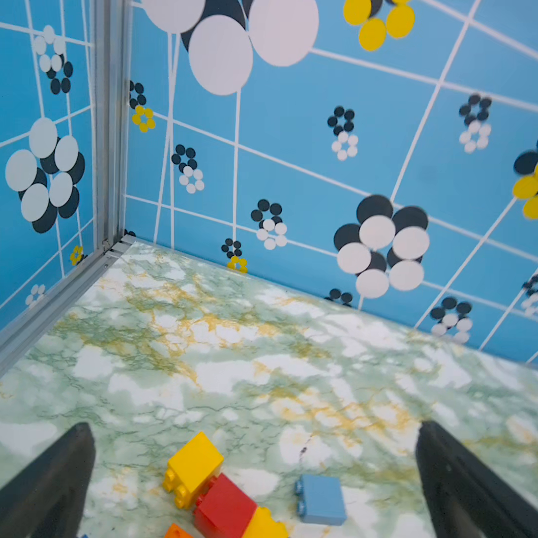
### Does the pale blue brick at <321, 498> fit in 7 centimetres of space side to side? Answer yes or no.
Yes.

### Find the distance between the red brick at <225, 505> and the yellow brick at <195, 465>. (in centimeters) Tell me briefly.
Just about 3.8 centimetres.

